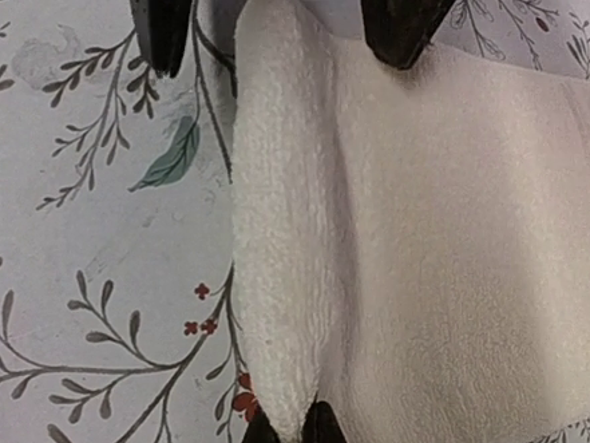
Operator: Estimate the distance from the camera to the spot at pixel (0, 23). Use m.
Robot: 0.116 meters
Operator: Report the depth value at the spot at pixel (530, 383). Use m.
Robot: 0.125 meters
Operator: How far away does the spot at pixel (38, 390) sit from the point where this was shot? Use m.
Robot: 0.105 meters
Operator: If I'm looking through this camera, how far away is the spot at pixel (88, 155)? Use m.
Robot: 0.118 meters
